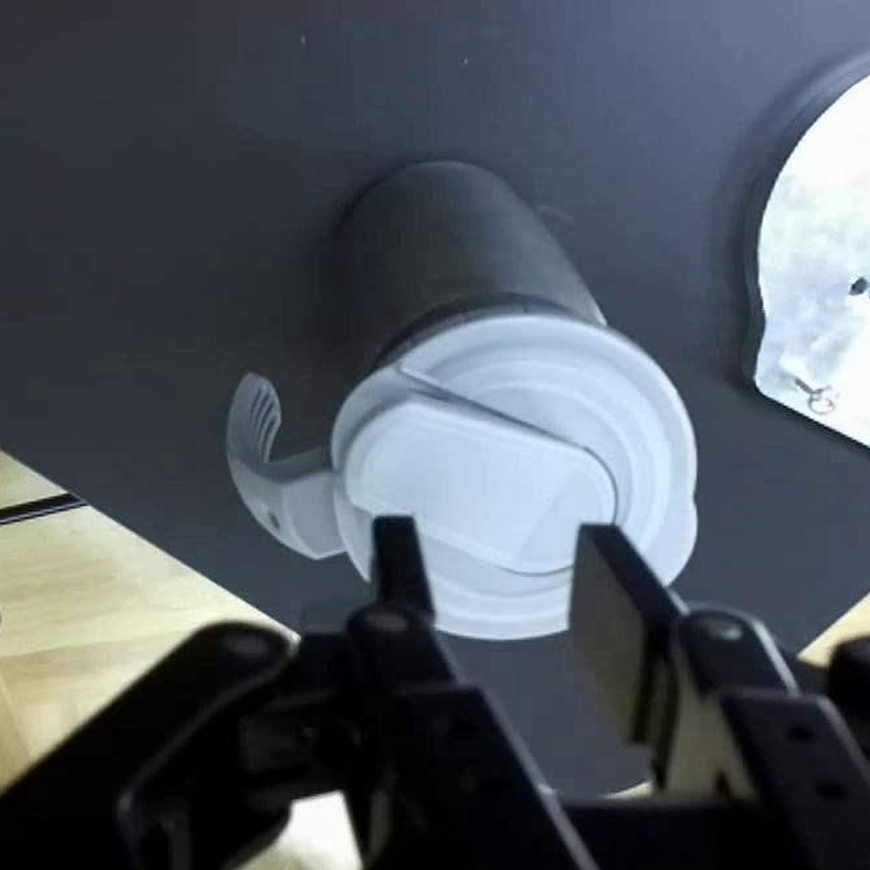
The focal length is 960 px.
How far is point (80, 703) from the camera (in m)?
1.505
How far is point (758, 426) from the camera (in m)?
0.478
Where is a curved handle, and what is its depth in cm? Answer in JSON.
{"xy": [284, 488], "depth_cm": 25.1}
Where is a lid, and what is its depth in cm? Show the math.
Position in the image: (511, 435)
Opposite edges: (335, 487), (694, 463)
Size in the image = sqrt((694 - 335)^2 + (487 - 463)^2) = 360 px
Actual size ≈ 8.6 cm
Distance from the camera = focal length * actual size / size in the image = 960 * 8.6 / 360 = 22.9 cm
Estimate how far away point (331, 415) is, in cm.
48.1
